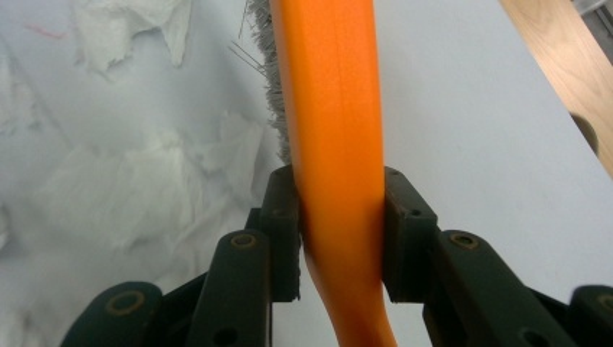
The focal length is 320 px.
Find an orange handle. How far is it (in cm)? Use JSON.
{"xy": [324, 29], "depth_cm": 7.1}
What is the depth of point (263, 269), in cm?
6.2
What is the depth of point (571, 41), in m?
0.277
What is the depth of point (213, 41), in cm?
18.4
